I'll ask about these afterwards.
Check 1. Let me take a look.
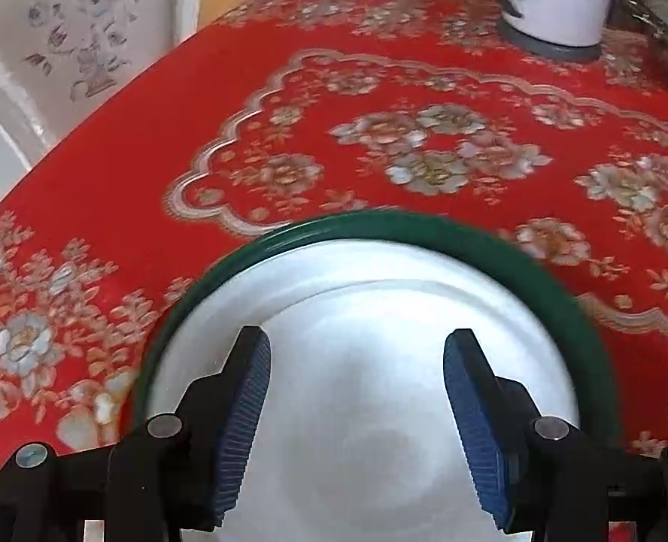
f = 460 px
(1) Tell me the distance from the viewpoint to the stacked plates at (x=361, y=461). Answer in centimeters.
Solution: Approximately 17.1 cm.
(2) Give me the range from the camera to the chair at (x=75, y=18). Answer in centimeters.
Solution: Approximately 59.6 cm.
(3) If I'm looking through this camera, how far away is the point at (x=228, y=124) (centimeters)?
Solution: Approximately 38.3 cm.
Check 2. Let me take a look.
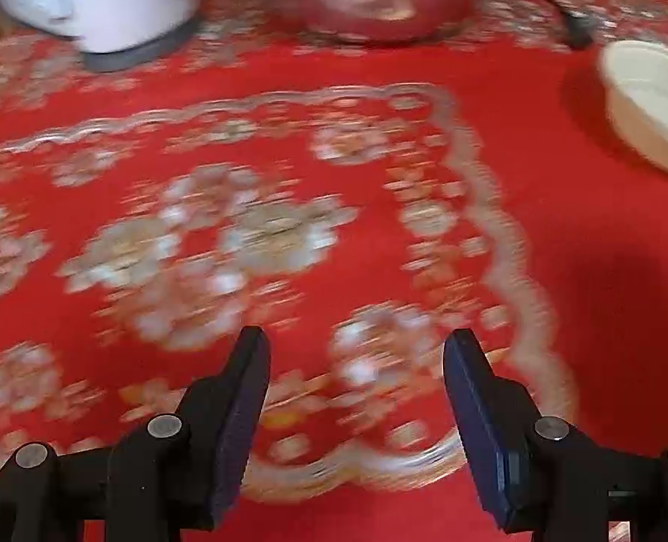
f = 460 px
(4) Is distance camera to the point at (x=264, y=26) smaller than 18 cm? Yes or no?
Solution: No.
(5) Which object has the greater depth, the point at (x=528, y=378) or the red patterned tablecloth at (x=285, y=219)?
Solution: The red patterned tablecloth at (x=285, y=219).
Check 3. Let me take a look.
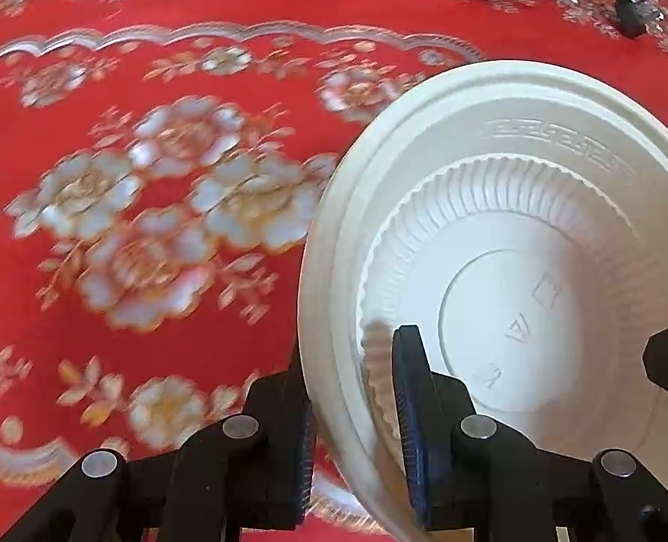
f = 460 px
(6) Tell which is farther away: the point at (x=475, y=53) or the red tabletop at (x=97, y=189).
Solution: The point at (x=475, y=53).
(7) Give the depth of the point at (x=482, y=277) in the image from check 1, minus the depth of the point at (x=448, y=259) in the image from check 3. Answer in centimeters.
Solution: 3.4 cm.
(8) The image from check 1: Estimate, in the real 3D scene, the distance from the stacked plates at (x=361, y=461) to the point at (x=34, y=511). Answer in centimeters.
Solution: Approximately 13.3 cm.
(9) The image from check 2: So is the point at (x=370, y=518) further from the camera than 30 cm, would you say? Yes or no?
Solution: No.
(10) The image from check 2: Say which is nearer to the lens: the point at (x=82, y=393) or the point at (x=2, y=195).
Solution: The point at (x=82, y=393).
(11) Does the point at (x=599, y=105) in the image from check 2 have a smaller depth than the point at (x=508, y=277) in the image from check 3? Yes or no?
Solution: No.
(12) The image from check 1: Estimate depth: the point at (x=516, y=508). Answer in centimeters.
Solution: Approximately 6.7 cm.
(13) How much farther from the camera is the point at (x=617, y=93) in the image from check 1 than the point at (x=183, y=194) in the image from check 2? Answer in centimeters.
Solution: 12.8 cm.
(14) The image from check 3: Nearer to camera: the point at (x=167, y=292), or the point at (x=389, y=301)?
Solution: The point at (x=389, y=301).
